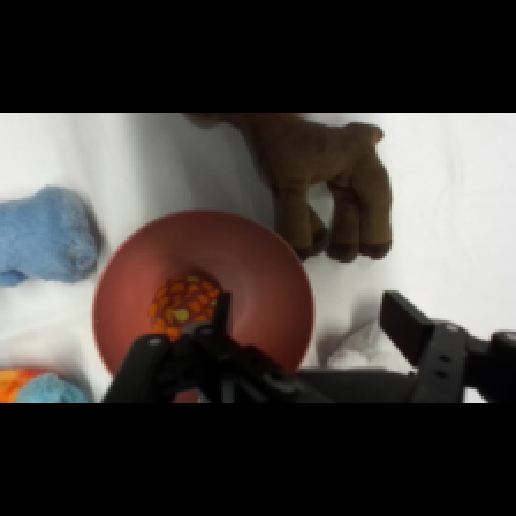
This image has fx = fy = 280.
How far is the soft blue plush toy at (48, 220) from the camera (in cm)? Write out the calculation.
Physical span ≈ 7.4 cm
Opposite edges: (48, 187), (48, 279)
Span in pixels = 279 - 187 = 92 px
Distance from the camera = focal length * physical span / span in pixels = 280 * 7.4 / 92 = 22.5 cm
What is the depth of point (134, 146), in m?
0.255
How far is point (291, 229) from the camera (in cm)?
24.4
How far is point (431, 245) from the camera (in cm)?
30.2
